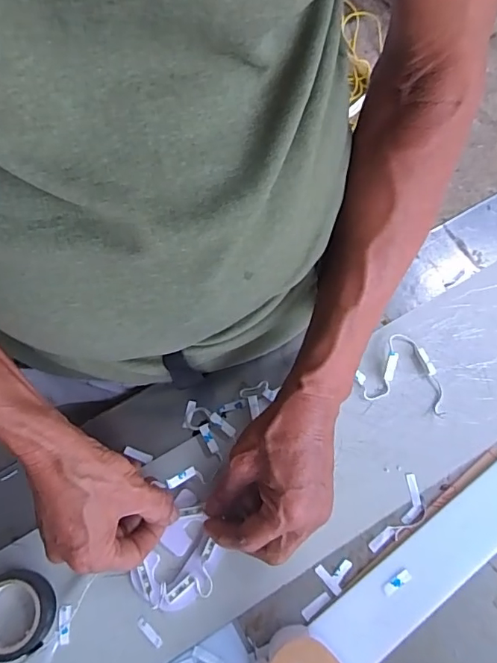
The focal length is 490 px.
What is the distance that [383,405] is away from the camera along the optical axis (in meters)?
0.437

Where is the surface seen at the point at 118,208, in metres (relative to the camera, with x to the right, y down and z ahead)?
(-0.059, -0.055, 0.219)

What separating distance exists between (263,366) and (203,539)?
156 mm

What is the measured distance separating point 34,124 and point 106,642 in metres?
0.365

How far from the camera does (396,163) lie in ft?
1.045

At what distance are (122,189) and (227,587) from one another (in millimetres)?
321

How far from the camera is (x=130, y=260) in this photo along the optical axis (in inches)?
9.35

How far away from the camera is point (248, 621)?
0.383 meters

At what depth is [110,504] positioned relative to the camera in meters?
0.335

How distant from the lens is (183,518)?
1.311 ft

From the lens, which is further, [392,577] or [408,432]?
[408,432]

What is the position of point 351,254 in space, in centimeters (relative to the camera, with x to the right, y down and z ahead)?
(7.3, -5.4, 34.1)

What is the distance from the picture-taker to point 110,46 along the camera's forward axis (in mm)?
197

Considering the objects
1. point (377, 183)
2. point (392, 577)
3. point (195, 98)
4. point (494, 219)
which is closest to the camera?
point (195, 98)

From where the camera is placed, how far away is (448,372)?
0.446 metres

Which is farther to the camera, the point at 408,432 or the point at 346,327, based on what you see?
the point at 408,432

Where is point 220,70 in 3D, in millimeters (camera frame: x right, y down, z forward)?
(-13, -122, 227)

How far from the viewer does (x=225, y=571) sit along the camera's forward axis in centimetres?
39.3

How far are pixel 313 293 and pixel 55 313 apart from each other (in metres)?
0.227

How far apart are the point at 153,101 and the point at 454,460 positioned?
0.368 metres

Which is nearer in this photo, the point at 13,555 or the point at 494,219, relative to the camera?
the point at 13,555

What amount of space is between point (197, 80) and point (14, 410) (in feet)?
0.744

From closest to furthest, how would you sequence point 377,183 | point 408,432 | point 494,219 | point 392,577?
point 377,183, point 392,577, point 408,432, point 494,219
